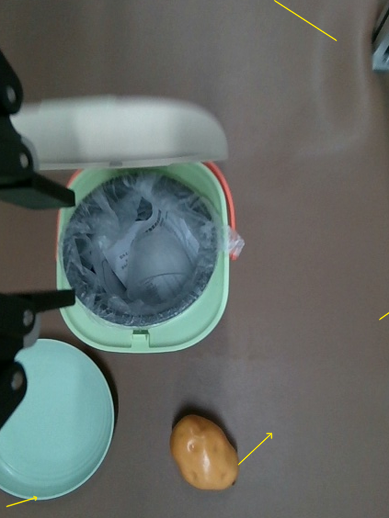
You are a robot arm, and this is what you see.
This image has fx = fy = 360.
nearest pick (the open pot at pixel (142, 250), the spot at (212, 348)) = the open pot at pixel (142, 250)
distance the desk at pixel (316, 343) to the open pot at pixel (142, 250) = 28.2 cm
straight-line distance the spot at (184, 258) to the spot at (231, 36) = 42.7 cm
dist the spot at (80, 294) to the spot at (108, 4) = 51.8 cm
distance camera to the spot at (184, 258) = 30.4 cm
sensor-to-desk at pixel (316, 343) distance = 46.1 cm
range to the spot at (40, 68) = 56.0 cm
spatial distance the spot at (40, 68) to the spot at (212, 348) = 50.5 cm
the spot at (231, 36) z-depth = 55.4 cm
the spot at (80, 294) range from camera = 30.3 cm
